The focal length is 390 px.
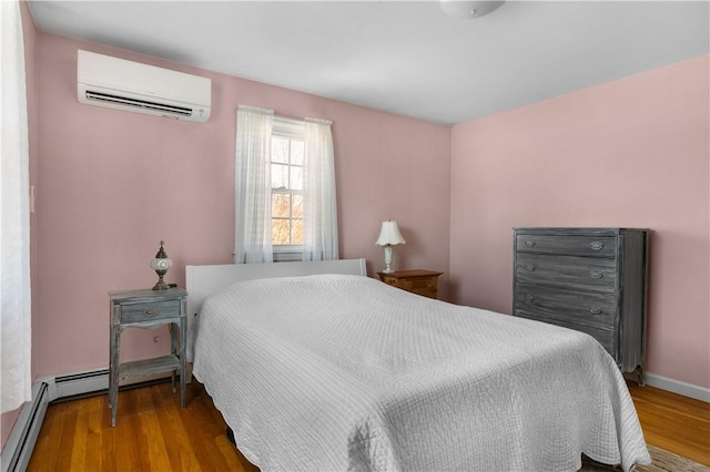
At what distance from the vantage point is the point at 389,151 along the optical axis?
3.93 m

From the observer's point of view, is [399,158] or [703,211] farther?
[399,158]

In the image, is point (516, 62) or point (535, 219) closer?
point (516, 62)

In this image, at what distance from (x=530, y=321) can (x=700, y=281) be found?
62.7 inches

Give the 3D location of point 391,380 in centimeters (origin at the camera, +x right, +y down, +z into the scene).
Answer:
(12, 48, 131)

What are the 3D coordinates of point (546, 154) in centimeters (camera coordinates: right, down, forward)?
(172, -73, 353)

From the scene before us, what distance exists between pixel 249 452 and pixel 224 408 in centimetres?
41

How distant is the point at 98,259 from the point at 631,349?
3.73 m

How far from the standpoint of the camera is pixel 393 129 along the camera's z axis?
13.0 feet

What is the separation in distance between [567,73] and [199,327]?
3.22m

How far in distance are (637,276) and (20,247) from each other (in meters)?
3.50

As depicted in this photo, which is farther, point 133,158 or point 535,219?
point 535,219

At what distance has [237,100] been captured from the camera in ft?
10.2

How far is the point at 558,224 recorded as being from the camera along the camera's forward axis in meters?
3.45

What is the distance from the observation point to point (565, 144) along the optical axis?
3393mm

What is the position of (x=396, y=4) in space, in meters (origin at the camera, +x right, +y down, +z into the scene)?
(0.22, -1.24, 2.10)

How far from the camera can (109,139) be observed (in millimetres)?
2641

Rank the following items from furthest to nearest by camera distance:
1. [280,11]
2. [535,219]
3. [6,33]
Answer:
[535,219], [280,11], [6,33]

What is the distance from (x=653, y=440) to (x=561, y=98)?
8.68ft

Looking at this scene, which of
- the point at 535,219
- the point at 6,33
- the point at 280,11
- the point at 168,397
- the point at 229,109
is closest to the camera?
the point at 6,33

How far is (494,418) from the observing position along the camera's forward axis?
1380 millimetres

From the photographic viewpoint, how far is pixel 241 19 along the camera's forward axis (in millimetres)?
2262

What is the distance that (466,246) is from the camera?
4.25 m
